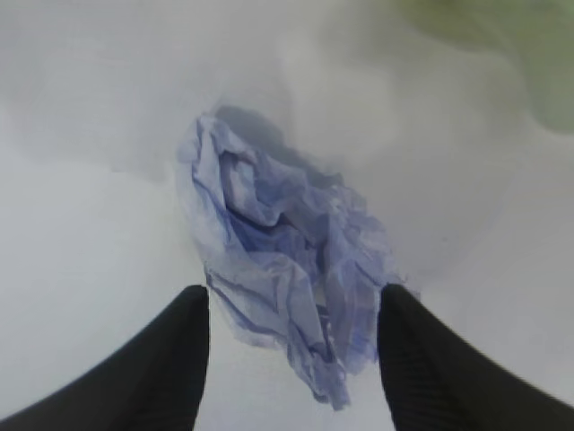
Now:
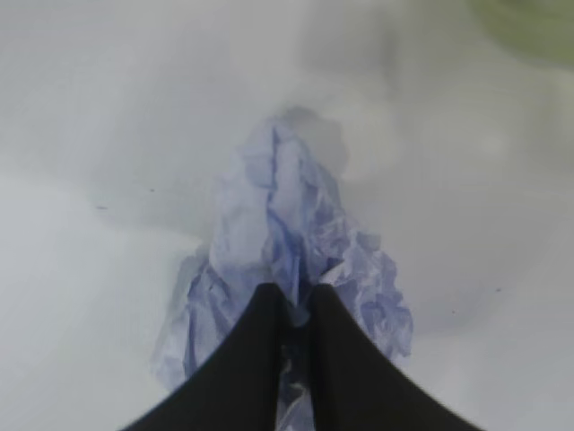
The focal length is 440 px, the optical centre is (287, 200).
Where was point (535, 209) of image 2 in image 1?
[464, 173]
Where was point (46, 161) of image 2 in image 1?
[65, 136]
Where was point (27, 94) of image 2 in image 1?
[50, 83]
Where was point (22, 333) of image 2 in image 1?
[47, 277]
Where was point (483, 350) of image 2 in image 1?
[427, 292]
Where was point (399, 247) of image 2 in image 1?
[353, 205]
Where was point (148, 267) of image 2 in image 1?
[148, 222]
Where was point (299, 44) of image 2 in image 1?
[265, 41]
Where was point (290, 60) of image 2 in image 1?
[258, 54]
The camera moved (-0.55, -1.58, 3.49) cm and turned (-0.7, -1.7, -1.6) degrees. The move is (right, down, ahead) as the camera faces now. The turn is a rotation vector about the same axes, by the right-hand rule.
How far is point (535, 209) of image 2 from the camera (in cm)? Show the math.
Match in image 1: (464, 173)
Lens distortion: small
Corrected for the turn = (464, 173) rotated by (0.7, 1.7, 1.6) degrees = (480, 172)
Shift in x = 480 - 535 = -55 px
Pixels from centre = 480 - 287 = 193 px
Depth = (focal length * move right - pixels from centre * move ahead) / shift = (440 * (-0.55) - 193 * 3.49) / (-55) = (-242 - 673.57) / (-55) = -915.57 / (-55) = 16.6 cm
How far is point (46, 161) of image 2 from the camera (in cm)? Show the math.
Match in image 1: (65, 136)
Lens distortion: small
Corrected for the turn = (65, 136) rotated by (0.7, 1.7, 1.6) degrees = (83, 126)
Shift in x = 83 - 46 = 37 px
Pixels from centre = 83 - 287 = -204 px
Depth = (focal length * move right - pixels from centre * move ahead) / shift = (440 * (-0.55) - (-204) * 3.49) / 37 = (-242 - (-711.96)) / 37 = 469.96 / 37 = 12.7 cm
